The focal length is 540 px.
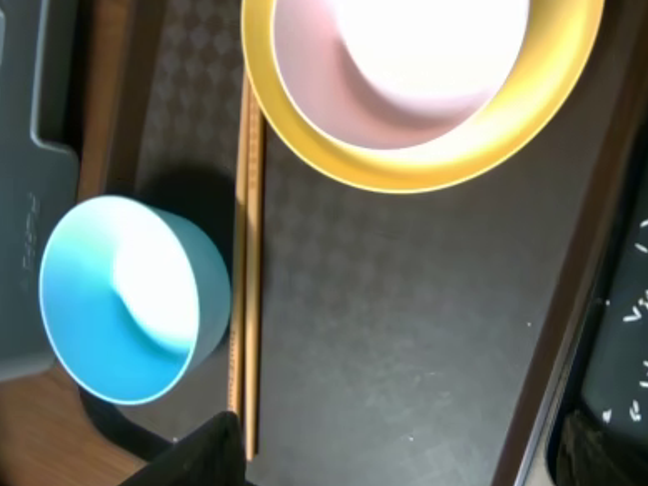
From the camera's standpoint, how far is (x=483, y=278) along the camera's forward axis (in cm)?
27.1

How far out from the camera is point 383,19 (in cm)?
28.5

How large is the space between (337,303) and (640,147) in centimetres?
17.6

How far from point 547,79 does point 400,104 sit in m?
0.07

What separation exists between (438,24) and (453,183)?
8.4 cm

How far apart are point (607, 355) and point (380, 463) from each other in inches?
5.51

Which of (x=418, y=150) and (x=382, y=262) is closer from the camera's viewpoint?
(x=418, y=150)

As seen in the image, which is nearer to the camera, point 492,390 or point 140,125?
point 492,390

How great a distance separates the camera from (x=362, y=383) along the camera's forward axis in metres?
0.31

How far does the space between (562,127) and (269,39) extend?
0.17 m

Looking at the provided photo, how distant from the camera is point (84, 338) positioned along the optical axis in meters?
0.35

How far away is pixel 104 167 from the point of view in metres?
0.38

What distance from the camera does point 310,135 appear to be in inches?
11.72

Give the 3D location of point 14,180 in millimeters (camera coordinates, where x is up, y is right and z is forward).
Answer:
(38, -191, 365)

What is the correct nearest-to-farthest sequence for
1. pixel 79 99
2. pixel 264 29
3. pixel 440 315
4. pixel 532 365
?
pixel 532 365 < pixel 440 315 < pixel 264 29 < pixel 79 99

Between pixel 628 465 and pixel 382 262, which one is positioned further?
pixel 382 262

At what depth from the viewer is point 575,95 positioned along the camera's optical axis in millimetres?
246

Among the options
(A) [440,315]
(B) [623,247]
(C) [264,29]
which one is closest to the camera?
(B) [623,247]

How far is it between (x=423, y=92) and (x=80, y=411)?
330 millimetres

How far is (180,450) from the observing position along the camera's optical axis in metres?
0.09

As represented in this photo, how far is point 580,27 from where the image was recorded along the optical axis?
0.23m

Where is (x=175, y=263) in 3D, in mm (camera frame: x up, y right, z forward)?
(-14, -92, 357)

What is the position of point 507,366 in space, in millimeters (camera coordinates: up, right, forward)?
(-64, 95, 267)
